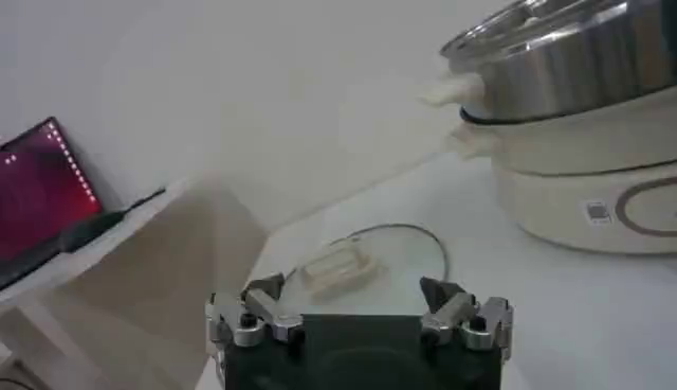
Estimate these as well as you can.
> how far apart the spot at (73, 273) and the spot at (616, 297)
Report lengths in inches. A rough figure will do. Format: JSON
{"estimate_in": 24}
> Tell me: the spot at (616, 297) or the spot at (340, 195), which is nearer the camera? Format: JSON
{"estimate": "spot at (616, 297)"}
> What is the distance between the spot at (340, 195) and the spot at (575, 198), measured point to point? Report lengths in inches. A rough figure will do. Format: JSON
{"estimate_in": 21}
